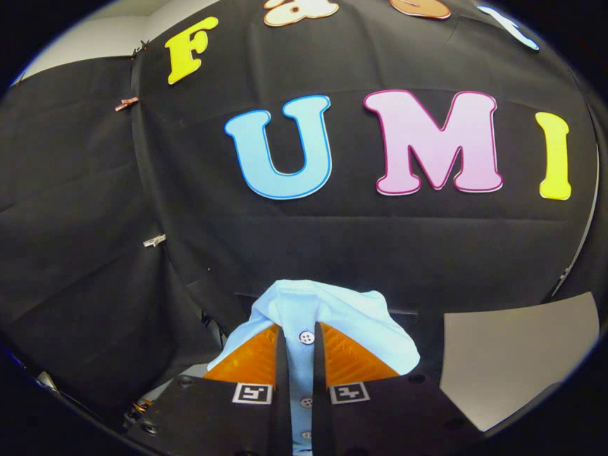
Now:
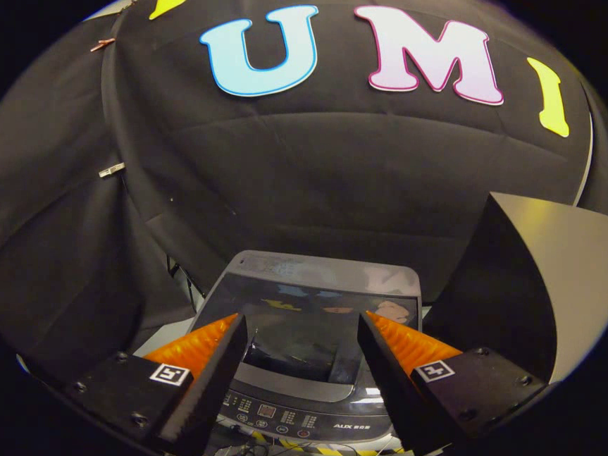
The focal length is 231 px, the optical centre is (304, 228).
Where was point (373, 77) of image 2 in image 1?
[380, 184]
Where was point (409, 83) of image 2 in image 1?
[412, 185]
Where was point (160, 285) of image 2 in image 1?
[193, 333]
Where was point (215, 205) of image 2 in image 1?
[249, 279]
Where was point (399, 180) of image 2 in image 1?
[402, 267]
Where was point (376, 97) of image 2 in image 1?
[383, 200]
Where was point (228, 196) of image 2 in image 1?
[260, 274]
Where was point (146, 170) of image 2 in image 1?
[185, 243]
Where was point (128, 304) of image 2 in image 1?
[163, 348]
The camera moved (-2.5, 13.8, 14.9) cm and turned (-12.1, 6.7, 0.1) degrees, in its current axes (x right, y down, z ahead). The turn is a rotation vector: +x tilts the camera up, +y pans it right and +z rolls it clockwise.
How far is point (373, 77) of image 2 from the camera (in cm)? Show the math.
Match in image 1: (380, 184)
Lens distortion: too large to triangulate
Depth by eye ~ 39.7 cm
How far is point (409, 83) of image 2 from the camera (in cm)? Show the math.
Match in image 1: (412, 185)
Lens distortion: too large to triangulate
Depth by eye ~ 38.2 cm
